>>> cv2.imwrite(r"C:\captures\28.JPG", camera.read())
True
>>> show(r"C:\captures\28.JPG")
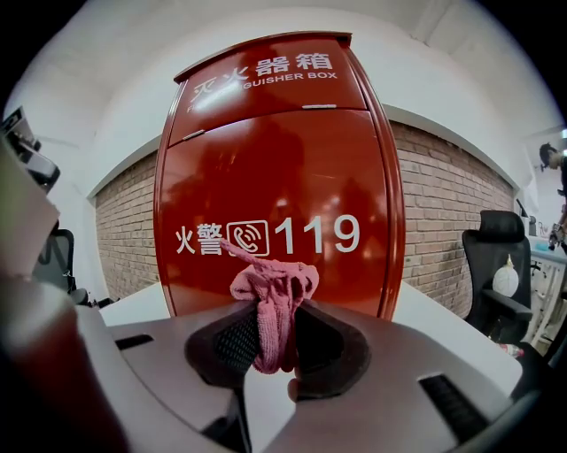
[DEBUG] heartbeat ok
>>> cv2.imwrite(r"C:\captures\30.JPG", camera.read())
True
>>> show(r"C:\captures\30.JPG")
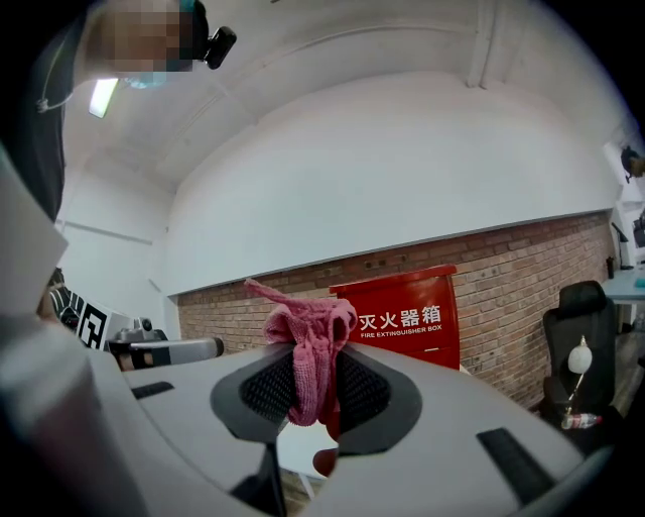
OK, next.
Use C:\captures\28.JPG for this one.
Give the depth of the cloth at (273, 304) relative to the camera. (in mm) 89 mm
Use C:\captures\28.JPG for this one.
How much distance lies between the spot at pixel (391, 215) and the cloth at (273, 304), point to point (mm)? 136 mm
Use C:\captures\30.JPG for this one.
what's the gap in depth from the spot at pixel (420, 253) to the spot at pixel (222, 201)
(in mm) 444 mm
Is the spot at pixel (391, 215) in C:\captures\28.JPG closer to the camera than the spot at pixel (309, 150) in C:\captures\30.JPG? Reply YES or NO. YES
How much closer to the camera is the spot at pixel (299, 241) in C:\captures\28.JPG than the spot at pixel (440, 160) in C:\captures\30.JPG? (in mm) 511 mm
